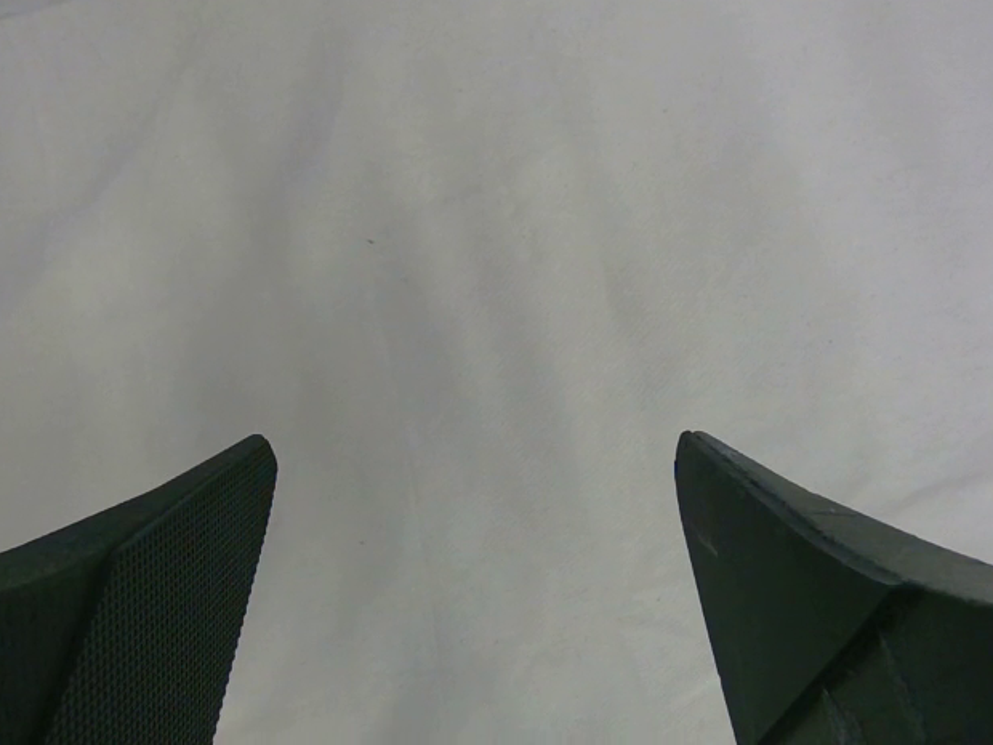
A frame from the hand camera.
From the fingertips, the distance to the cloth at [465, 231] comes to 15.4 centimetres.
